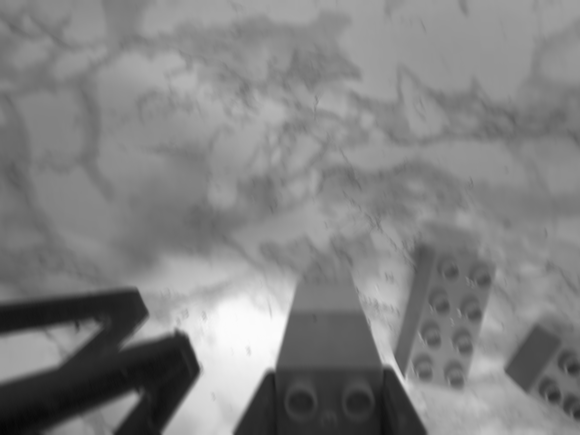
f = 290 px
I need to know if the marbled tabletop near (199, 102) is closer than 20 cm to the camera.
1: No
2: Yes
2
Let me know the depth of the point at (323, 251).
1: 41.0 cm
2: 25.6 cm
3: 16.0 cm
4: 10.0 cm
3
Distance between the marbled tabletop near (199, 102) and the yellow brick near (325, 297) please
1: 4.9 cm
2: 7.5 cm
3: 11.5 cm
3
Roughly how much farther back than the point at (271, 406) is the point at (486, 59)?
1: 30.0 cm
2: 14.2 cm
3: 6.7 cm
3
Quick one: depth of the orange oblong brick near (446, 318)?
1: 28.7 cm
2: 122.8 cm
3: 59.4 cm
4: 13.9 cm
4
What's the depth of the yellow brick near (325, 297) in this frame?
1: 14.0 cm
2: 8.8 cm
1
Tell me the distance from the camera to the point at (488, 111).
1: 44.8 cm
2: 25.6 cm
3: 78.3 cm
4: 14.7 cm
4
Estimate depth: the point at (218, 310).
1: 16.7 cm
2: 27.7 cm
1
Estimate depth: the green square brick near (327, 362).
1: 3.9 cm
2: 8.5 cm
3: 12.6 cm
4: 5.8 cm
2
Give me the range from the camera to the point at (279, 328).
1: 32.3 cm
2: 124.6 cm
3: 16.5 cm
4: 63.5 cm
3
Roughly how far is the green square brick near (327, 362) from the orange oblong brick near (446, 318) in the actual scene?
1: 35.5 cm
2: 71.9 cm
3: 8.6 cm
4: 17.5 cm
3
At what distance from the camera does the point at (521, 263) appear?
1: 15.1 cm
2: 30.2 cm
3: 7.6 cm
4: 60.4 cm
1
